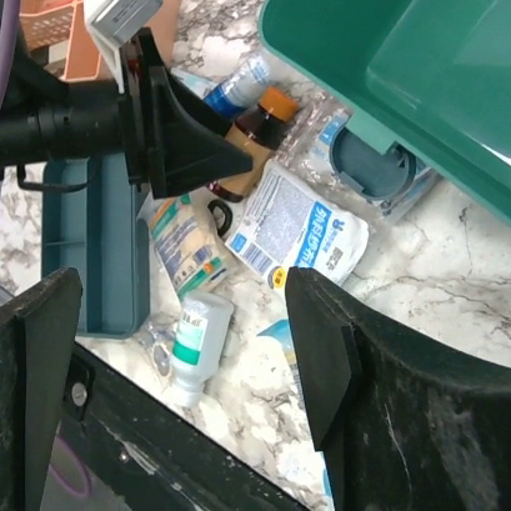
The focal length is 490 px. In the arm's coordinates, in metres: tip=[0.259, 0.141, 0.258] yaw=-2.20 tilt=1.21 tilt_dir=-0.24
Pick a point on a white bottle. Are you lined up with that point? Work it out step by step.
White bottle: pixel (208, 311)
Where the gripper would land if lowered vertically: (452, 282)
Error right in the picture ≈ -0.188 m
Error up in the picture ≈ -0.022 m
Picture right, in the arm's axes = (cos(yaw), sin(yaw)) = (cos(-2.20), sin(-2.20)) = (-0.589, -0.808)
Picture up, in the arm's axes = (-sin(yaw), cos(yaw)) = (0.808, -0.589)
Move = error right × picture right + error up × picture up = -0.188 × (-0.589, -0.808) + (-0.022) × (0.808, -0.589) = (0.093, 0.165) m
New position = tip + move = (0.259, 0.141) + (0.093, 0.165) = (0.352, 0.306) m
Distance to move = √(0.093² + 0.165²) = 0.189 m
Lined up (within 0.02 m)? 0.189 ≥ 0.02, so no
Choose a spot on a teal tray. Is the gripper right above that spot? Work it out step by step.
Teal tray: pixel (451, 24)
Where the gripper would land if lowered vertically: (452, 282)
Error right in the picture ≈ 0.017 m
Error up in the picture ≈ 0.174 m
Picture right, in the arm's axes = (cos(yaw), sin(yaw)) = (cos(-2.20), sin(-2.20)) = (-0.589, -0.808)
Picture up, in the arm's axes = (-sin(yaw), cos(yaw)) = (0.808, -0.589)
Move = error right × picture right + error up × picture up = 0.017 × (-0.589, -0.808) + 0.174 × (0.808, -0.589) = (0.131, -0.116) m
New position = tip + move = (0.259, 0.141) + (0.131, -0.116) = (0.390, 0.025) m
Distance to move = √(0.131² + (-0.116)²) = 0.175 m
Lined up (within 0.02 m)? 0.175 ≥ 0.02, so no
